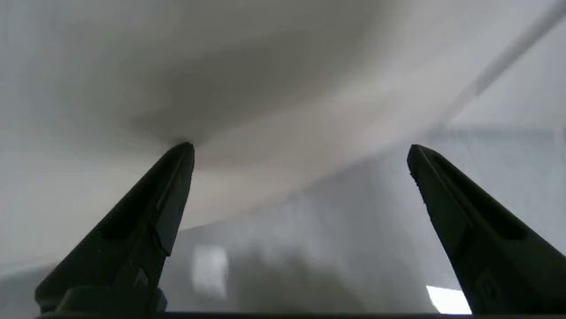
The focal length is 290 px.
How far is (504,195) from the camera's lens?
1.766 ft

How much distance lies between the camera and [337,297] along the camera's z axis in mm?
654

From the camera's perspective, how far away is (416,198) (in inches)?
23.01

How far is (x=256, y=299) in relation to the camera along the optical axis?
0.720m
